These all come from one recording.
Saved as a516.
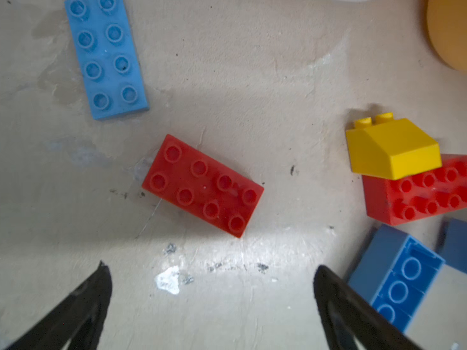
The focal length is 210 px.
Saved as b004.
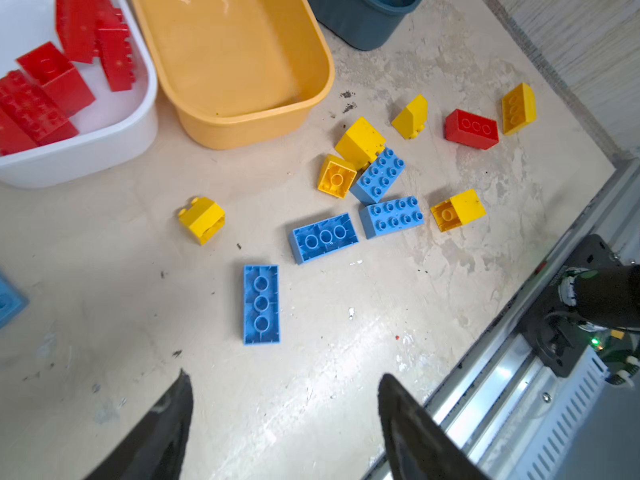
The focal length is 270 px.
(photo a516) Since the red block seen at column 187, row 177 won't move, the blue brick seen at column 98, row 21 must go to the right in the image to meet it.
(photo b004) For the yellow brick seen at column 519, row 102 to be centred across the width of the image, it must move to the left.
